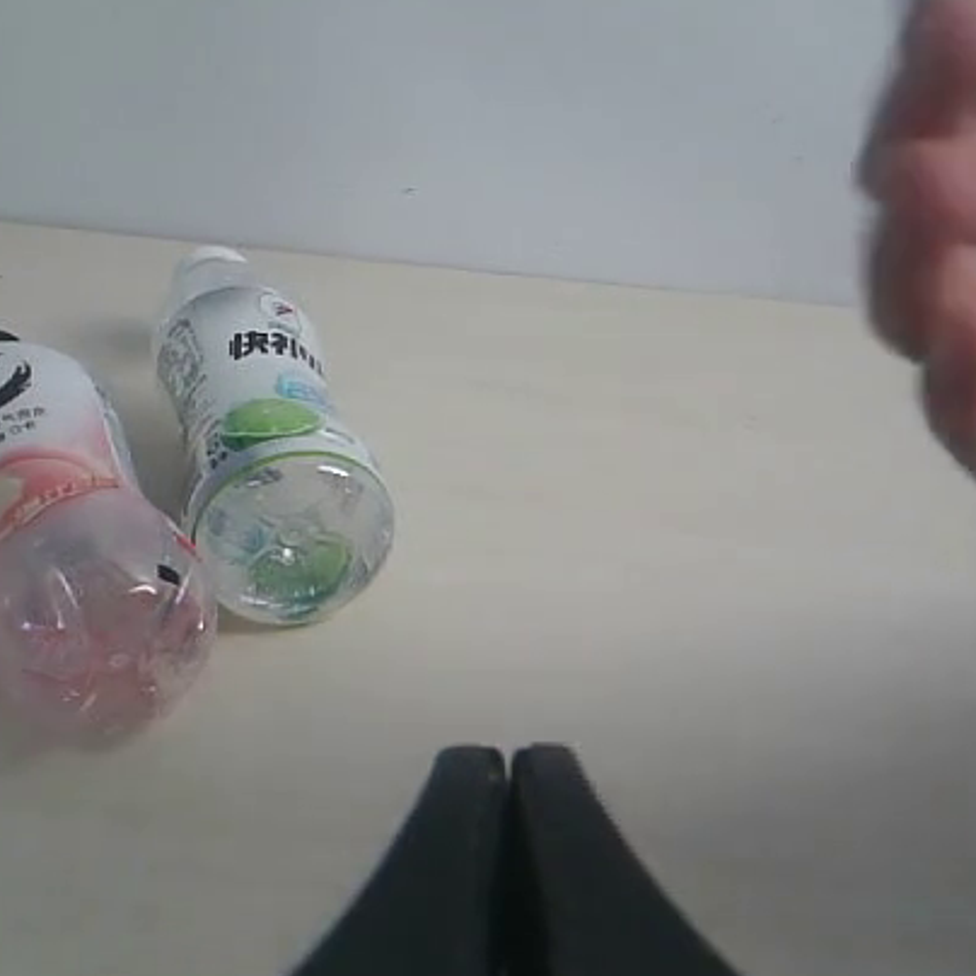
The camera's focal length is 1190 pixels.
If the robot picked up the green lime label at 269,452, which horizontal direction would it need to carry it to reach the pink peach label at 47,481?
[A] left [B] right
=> A
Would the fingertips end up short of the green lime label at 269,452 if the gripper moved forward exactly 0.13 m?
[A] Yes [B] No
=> A
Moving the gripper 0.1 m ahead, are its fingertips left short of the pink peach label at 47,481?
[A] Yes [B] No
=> A
